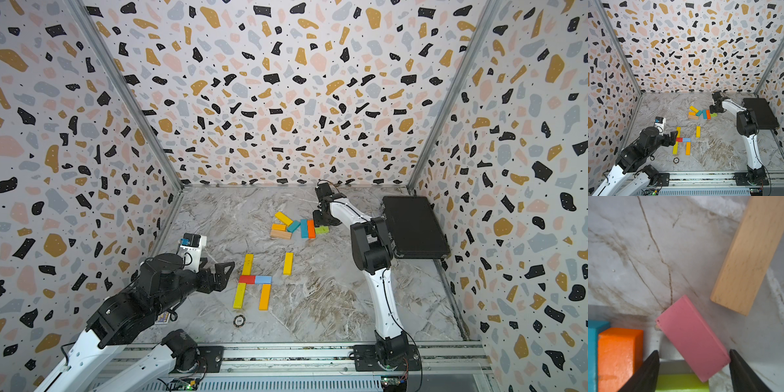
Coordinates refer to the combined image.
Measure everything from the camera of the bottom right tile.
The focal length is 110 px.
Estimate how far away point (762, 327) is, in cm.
9.7
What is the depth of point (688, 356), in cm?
8.3
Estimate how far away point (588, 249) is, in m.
0.09
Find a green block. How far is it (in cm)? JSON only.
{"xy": [680, 383], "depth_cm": 9.1}
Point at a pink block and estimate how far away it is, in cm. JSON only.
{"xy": [693, 341], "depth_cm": 8.2}
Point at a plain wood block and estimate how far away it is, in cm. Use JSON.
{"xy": [752, 255], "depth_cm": 7.8}
